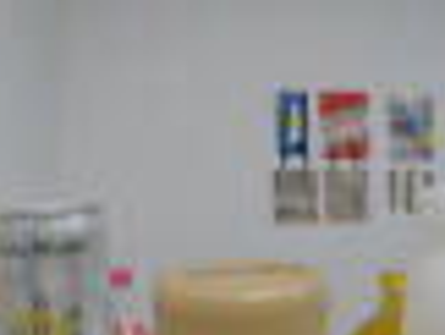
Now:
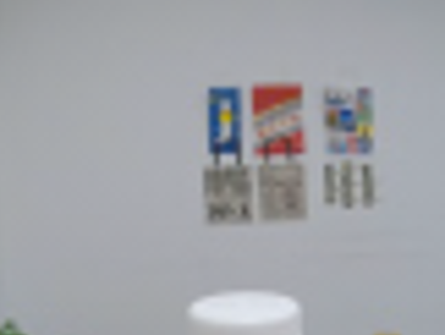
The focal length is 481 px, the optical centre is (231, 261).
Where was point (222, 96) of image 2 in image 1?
[291, 100]
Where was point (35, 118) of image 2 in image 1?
[106, 114]
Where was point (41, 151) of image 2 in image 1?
[111, 146]
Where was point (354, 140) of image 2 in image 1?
[416, 147]
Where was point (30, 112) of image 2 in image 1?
[100, 108]
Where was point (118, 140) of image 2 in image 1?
[188, 138]
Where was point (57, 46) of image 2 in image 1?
[129, 45]
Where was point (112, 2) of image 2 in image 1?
[183, 5]
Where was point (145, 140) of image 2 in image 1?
[215, 139]
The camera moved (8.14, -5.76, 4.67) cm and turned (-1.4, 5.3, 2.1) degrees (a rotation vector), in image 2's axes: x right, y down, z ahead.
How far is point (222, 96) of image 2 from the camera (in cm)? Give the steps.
In image 1: (291, 100)
Lens distortion: too large to triangulate
Depth ≈ 189.7 cm
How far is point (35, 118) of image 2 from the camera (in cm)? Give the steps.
In image 1: (106, 114)
Lens distortion: too large to triangulate
Depth ≈ 189.8 cm
